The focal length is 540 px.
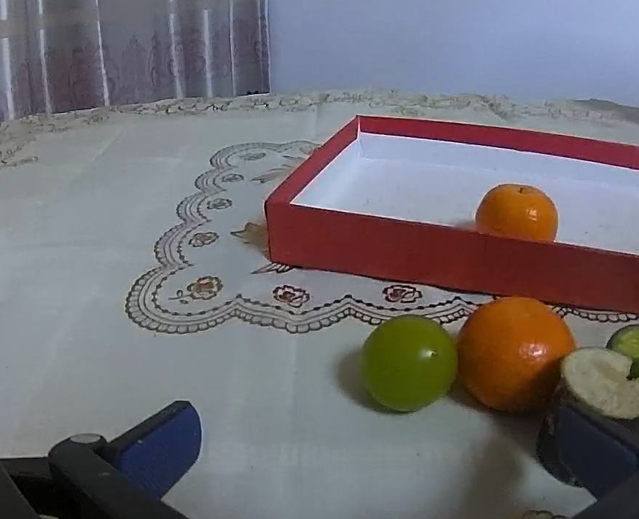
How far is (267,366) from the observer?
212mm

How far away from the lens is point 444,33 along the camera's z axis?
3.691 ft

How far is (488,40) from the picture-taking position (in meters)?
1.093

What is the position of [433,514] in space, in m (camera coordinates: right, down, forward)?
(0.032, 0.075, 0.146)

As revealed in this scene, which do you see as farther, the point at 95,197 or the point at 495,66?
the point at 495,66

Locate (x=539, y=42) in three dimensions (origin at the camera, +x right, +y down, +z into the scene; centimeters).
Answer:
(46.4, -47.6, 104.9)

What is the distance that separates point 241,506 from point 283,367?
0.069 meters

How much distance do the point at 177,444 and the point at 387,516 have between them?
0.217 feet

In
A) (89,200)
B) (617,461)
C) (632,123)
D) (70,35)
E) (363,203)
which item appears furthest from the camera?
(70,35)

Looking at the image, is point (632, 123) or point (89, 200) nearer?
point (89, 200)

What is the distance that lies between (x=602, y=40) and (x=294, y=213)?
105.0 cm

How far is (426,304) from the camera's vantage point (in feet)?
0.807

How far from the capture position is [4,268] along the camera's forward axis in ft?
0.944

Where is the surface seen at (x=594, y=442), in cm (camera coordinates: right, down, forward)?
(6.0, 4.1, 10.5)

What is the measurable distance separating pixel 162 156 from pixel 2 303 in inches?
9.07

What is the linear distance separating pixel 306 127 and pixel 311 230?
27.9 cm

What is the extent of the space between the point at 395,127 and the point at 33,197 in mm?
290

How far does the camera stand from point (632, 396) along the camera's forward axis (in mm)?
140

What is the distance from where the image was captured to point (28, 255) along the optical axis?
0.302 m

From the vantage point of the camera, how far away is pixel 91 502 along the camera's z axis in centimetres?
7.5

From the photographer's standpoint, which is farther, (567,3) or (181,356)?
(567,3)

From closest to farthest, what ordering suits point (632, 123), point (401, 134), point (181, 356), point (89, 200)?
point (181, 356)
point (89, 200)
point (401, 134)
point (632, 123)

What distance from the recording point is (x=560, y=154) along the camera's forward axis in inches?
14.88
